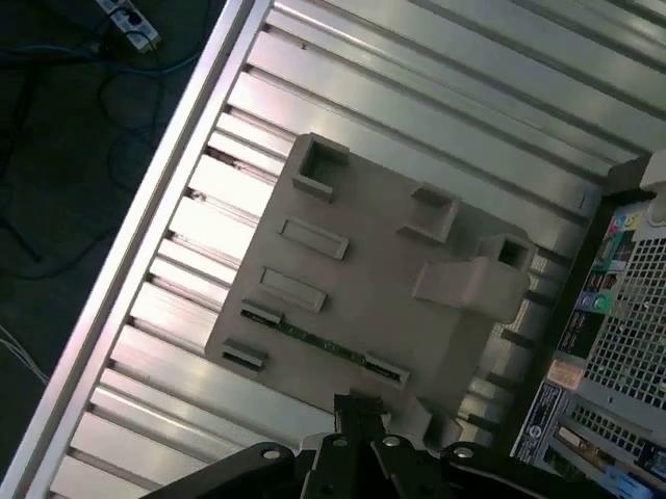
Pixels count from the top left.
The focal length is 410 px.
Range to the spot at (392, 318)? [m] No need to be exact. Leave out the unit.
0.35
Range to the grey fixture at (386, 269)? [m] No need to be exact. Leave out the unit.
0.35
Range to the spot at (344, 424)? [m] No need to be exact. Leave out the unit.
0.13
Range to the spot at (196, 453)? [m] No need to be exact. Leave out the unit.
0.35
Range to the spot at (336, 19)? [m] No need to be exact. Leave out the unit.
0.36
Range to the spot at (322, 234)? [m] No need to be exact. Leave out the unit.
0.34
